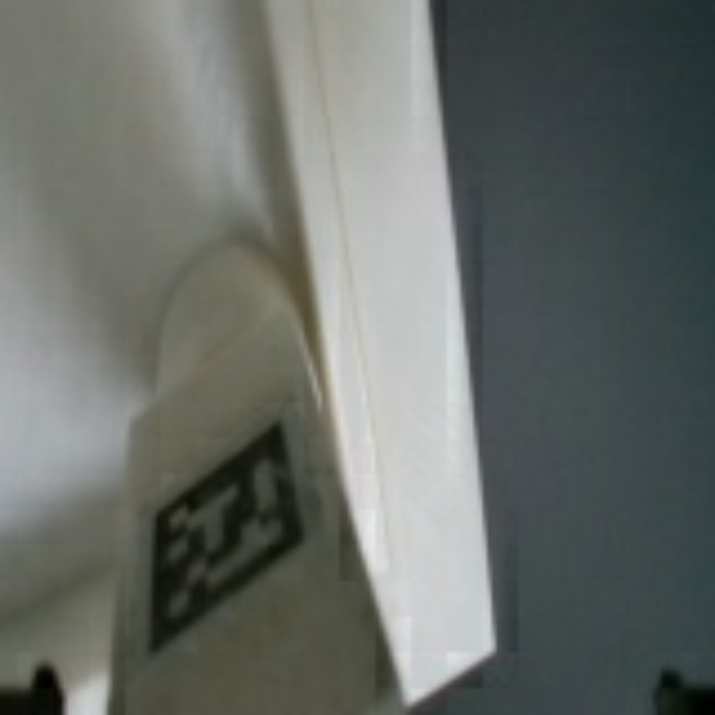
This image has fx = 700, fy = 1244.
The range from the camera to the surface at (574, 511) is 18.7 centimetres.
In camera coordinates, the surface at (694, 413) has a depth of 18.9 centimetres.
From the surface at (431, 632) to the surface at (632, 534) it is 7.2 centimetres.
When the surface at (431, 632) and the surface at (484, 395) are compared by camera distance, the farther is the surface at (484, 395).
